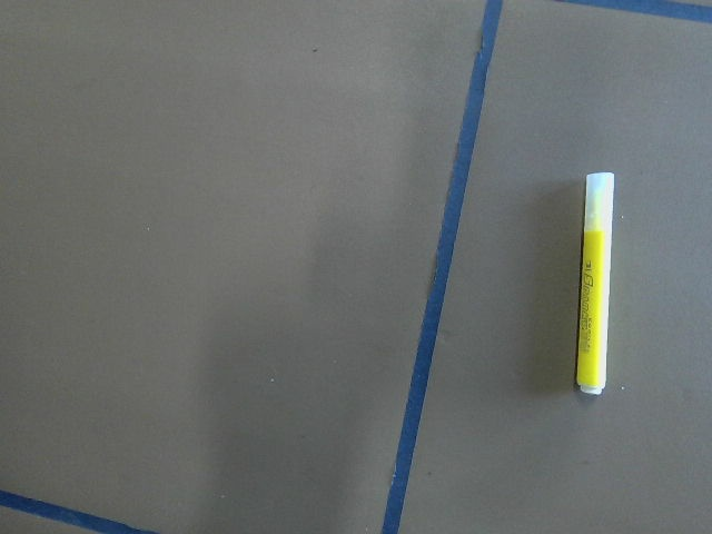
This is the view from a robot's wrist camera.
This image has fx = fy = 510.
At what distance from the camera does the point at <298, 282> appear? No need to be exact.
0.34 m

Tell me how far it is between the point at <467, 373> and the point at <473, 460>. No need to be exact.
0.05 m

Range to the point at <71, 447>? No need to be exact.
0.35 m

Could you estimate how far the point at <467, 373> is from the camera? No need to be exact.
0.33 m

Tell me the distance from the viewpoint to the point at <473, 460>. No need to be exact.
0.32 m

distance camera the point at <286, 310>
No need to be exact.
0.34 m

